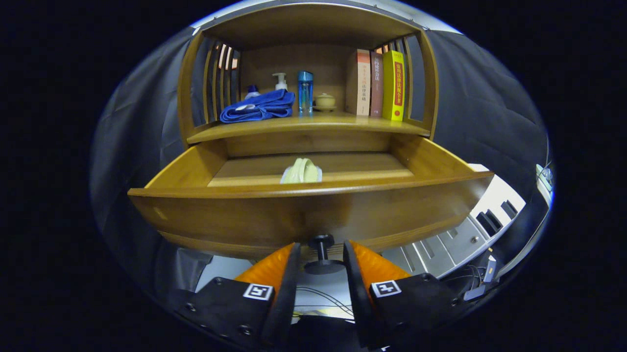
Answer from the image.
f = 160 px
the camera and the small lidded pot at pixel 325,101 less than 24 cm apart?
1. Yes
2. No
2
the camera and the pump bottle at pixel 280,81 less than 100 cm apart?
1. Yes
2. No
1
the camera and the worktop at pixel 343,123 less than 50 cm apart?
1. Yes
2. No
1
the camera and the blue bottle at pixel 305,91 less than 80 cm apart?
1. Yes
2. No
1
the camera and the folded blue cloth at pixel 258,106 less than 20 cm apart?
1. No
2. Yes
1
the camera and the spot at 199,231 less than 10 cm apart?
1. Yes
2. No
2
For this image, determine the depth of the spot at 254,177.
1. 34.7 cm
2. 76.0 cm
1
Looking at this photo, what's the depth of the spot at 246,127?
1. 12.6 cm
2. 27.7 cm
2
